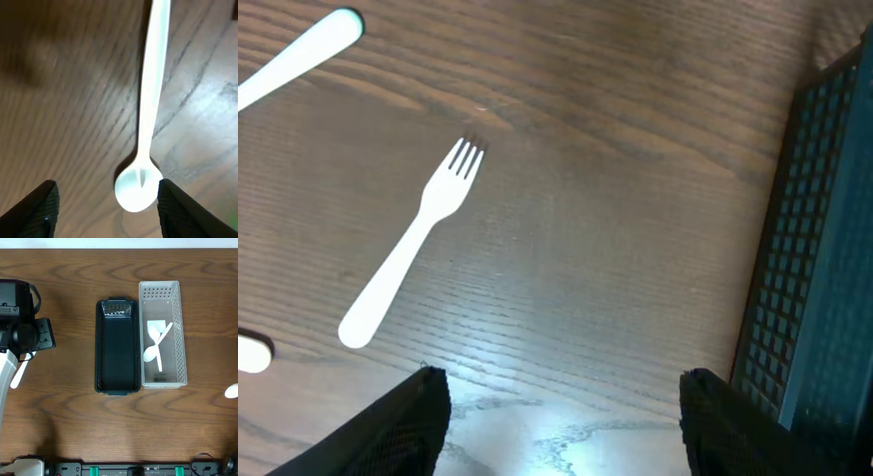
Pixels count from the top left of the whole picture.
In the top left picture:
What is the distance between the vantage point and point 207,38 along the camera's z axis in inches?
4.63

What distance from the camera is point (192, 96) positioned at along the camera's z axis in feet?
0.445

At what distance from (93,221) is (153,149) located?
0.312ft

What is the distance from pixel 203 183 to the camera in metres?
0.179

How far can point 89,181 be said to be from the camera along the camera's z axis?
0.549 ft

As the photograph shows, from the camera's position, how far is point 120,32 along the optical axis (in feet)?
0.368

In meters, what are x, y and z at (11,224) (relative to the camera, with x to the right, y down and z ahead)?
(-0.029, 0.029, 0.056)

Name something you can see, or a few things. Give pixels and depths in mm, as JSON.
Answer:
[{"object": "white spoon", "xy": [149, 99], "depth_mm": 133}]

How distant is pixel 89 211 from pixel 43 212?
12.3 centimetres

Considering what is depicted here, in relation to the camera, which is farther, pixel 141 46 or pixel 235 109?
pixel 235 109

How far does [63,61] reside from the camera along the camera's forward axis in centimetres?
11.7

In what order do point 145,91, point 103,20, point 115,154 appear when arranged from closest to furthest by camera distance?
point 103,20
point 145,91
point 115,154

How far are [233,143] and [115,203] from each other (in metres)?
0.104

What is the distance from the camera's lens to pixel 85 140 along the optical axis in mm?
147

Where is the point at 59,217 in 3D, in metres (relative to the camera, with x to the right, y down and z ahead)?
(-0.053, 0.089, 0.189)

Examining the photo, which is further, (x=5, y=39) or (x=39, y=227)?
(x=5, y=39)

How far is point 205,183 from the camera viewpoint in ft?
0.588

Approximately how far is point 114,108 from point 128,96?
1.1 cm
